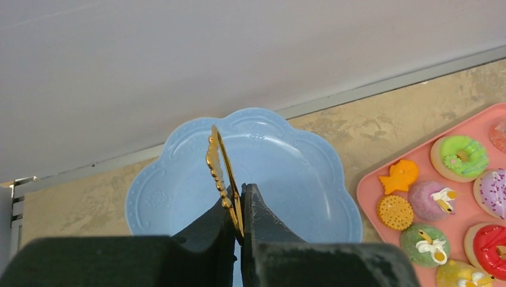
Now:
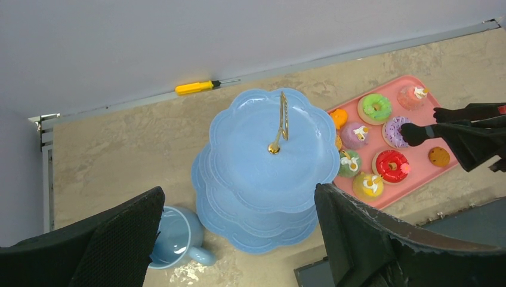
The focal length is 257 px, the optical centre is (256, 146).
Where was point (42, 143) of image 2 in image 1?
[12, 217]
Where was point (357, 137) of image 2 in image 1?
[439, 205]
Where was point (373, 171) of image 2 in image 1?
[470, 259]
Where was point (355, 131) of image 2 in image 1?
[434, 196]
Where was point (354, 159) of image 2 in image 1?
[439, 243]
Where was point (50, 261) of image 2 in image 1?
on the gripper
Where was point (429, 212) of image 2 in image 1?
out of view
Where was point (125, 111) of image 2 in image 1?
[113, 171]
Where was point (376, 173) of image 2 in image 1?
[476, 265]
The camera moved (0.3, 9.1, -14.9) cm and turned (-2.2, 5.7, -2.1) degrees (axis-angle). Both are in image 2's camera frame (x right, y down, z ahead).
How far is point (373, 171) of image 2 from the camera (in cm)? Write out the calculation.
In image 1: (470, 259)
Lens distortion: small
Corrected for the turn = (470, 259) rotated by (2.2, -5.7, 2.1) degrees = (423, 247)
Shift in y = 247 - 171 = 76 px
Pixels from centre = 247 - 146 = 101 px
Depth = (focal length · move down - pixels from centre · move ahead) / shift = (257 · 9.1 - 101 · (-14.9)) / 76 = (2338.7 - (-1504.9)) / 76 = 3843.6 / 76 = 50.6 cm
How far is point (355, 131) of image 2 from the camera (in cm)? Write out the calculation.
In image 1: (434, 196)
Lens distortion: small
Corrected for the turn = (434, 196) rotated by (2.2, -5.7, 2.1) degrees = (396, 189)
Shift in y = 189 - 131 = 58 px
Pixels from centre = 189 - 146 = 43 px
Depth = (focal length · move down - pixels from centre · move ahead) / shift = (257 · 9.1 - 43 · (-14.9)) / 58 = (2338.7 - (-640.7)) / 58 = 2979.4 / 58 = 51.4 cm
